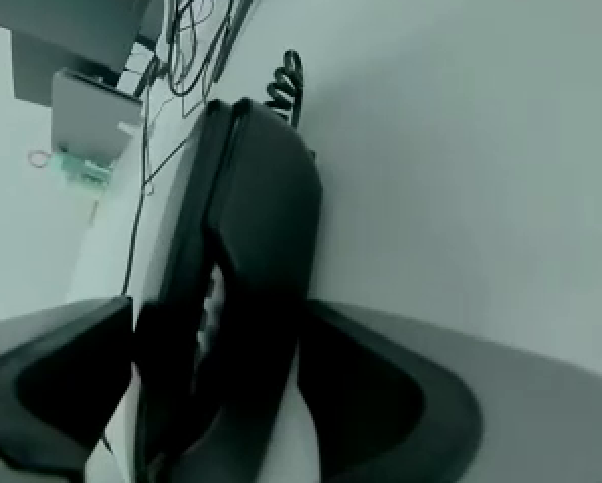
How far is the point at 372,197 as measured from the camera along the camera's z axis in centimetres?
13.5

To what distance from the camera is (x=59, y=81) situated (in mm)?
477

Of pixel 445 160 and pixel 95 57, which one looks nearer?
pixel 445 160

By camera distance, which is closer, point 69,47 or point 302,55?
point 302,55

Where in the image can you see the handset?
[235,294]

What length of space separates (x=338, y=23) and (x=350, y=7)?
1.3 centimetres

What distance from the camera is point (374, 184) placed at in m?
0.135

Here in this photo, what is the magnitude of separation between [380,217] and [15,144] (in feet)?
7.870

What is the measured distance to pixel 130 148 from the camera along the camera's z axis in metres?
0.721

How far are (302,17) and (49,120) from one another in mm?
2346

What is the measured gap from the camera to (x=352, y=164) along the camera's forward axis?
145mm

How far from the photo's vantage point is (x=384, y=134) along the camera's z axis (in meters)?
0.134

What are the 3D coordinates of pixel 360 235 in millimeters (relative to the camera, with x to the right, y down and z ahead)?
(25, -2, 137)

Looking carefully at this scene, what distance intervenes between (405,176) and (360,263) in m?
0.039

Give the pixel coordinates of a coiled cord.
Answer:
(285,83)

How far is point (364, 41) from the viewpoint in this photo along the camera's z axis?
0.146 meters

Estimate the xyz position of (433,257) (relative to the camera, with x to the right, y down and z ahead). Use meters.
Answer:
(0.047, 0.007, 0.113)

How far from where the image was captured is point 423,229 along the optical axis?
0.383ft

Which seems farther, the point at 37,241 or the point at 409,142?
the point at 37,241
